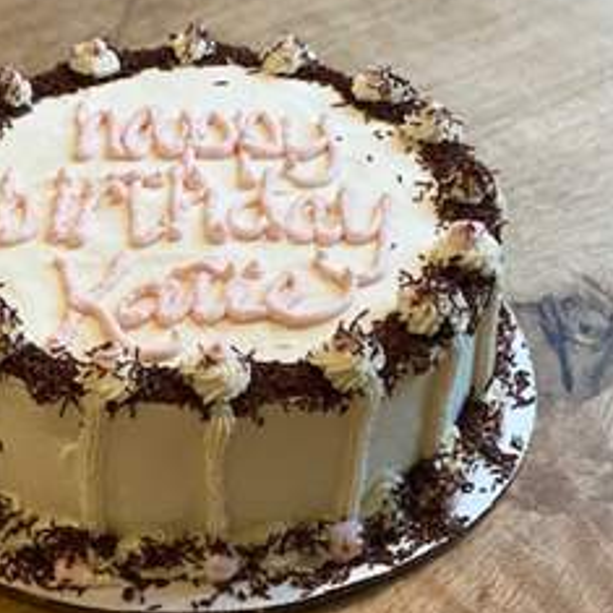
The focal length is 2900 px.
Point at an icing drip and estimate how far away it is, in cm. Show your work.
Location: (366, 392)
Opposite edges: (350, 327), (356, 515)
Apparent span = √((356 - 350)² + (515 - 327)²) = 188 px
Physical span ≈ 6.3 cm
Distance = focal length · physical span / apparent span = 2900 · 6.3 / 188 = 97.2 cm
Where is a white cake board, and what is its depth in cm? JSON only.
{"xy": [176, 593], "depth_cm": 99.8}
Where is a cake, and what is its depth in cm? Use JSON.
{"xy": [186, 316], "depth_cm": 99.6}
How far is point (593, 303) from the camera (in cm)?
114.1
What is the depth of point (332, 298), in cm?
100.6
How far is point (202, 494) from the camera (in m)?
0.993
